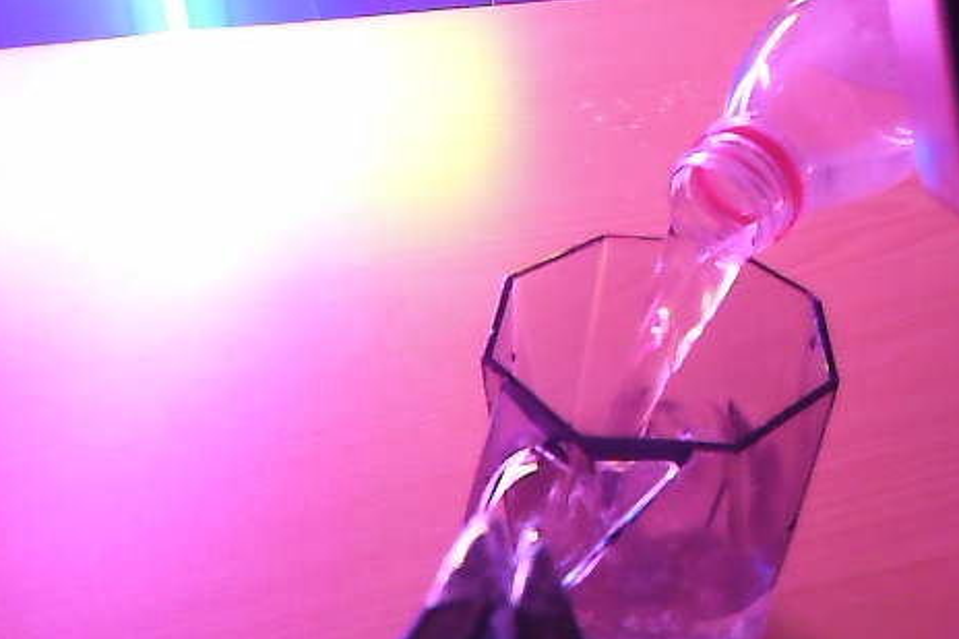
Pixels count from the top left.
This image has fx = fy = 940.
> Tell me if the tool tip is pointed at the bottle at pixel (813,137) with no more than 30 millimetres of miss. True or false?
False
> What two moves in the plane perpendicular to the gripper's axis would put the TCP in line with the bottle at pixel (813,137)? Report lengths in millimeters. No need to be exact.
62 millimetres right, 27 millimetres down
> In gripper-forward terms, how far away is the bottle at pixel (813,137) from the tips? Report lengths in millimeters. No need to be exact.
Approx. 151 millimetres
